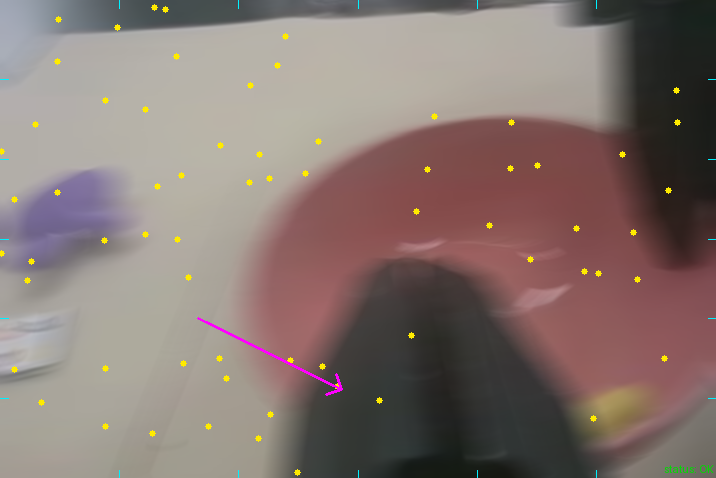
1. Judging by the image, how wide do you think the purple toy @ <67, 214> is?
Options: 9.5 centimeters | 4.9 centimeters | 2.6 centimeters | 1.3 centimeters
9.5 centimeters
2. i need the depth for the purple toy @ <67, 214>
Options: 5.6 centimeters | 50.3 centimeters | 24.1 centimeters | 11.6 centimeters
50.3 centimeters
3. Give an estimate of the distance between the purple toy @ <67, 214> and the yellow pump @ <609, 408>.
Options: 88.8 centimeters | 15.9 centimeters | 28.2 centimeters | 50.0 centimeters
50.0 centimeters
